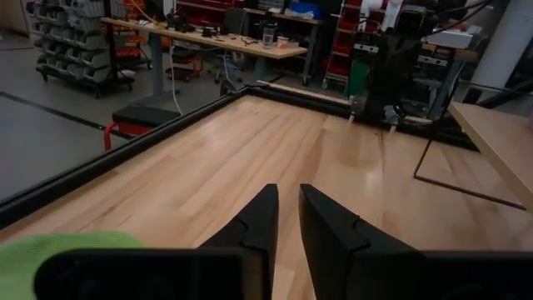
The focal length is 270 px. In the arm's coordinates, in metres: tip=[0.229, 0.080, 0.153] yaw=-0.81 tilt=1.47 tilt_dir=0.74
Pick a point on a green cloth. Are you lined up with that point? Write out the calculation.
Green cloth: pixel (25, 253)
Spot straight below the gripper: below the picture
Error right in the picture ≈ -0.209 m
Error up in the picture ≈ 0.086 m
Picture right, in the arm's axes = (cos(yaw), sin(yaw)) = (cos(-0.81), sin(-0.81)) = (0.689, -0.724)
Picture up, in the arm's axes = (-sin(yaw), cos(yaw)) = (0.724, 0.689)
Move = error right * picture right + error up * picture up = -0.209 * (0.689, -0.724) + 0.086 * (0.724, 0.689) = (-0.082, 0.211) m
New position = tip + move = (0.229, 0.080) + (-0.082, 0.211) = (0.147, 0.291) m
Distance to move = sqrt((-0.082)^2 + 0.211^2) = 0.226 m
Lined up (within 0.02 m)? 0.226 >= 0.02, so no
